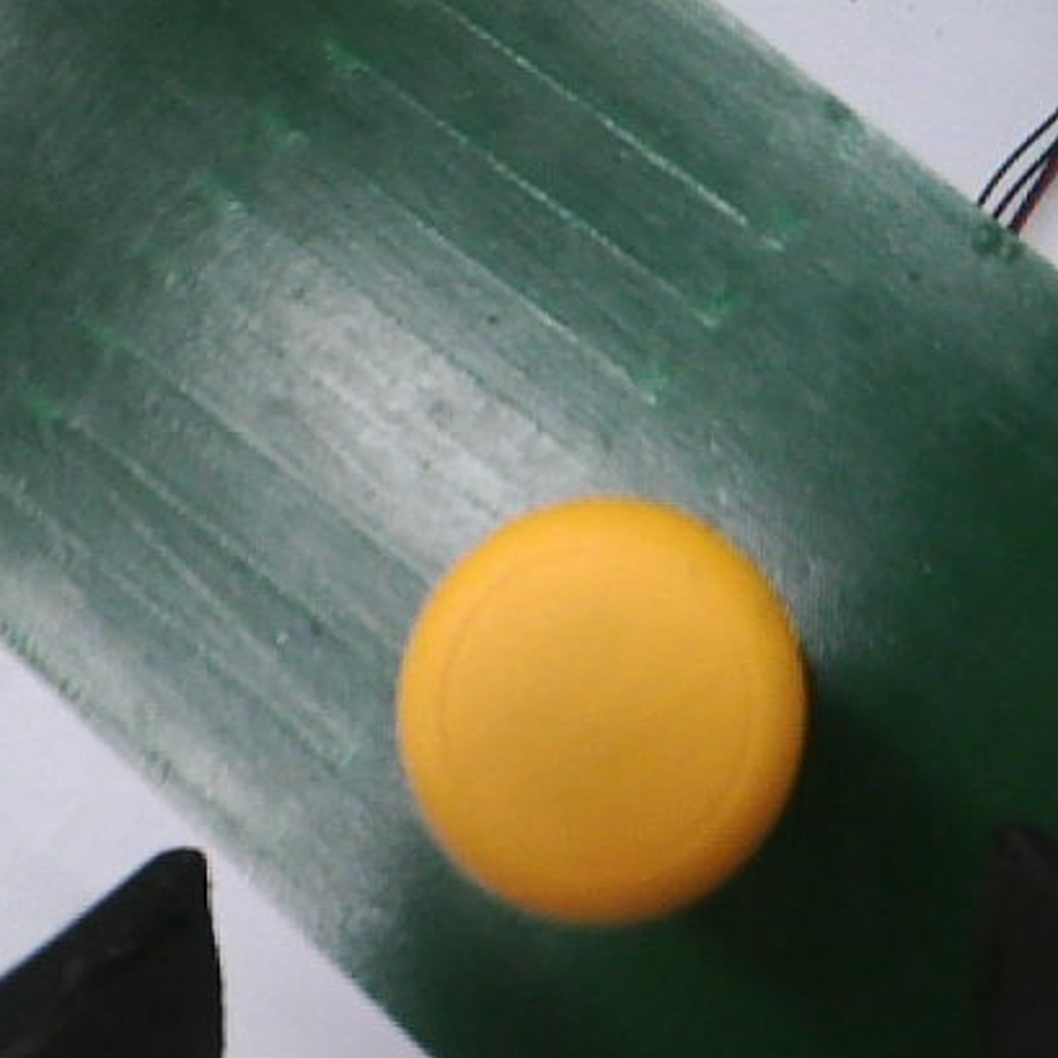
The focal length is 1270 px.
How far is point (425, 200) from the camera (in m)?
0.20
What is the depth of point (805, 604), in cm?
19.0
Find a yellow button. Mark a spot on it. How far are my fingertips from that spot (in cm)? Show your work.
Where the fingertips would meet: at (624, 937), depth ≈ 11.7 cm
Yellow button: at (604, 681), depth ≈ 11.9 cm
Forward = object depth − fingertip depth = 11.9 − 11.7 = 0.2 cm
Right of the fingertips ≈ -0.2 cm
Down from the fingertips ≈ -2.3 cm
Straight-line distance = √(forward² + right² + down²) = √(0.2² + (-0.2)² + (-2.3)²) = 2.3 cm
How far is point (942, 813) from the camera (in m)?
0.19
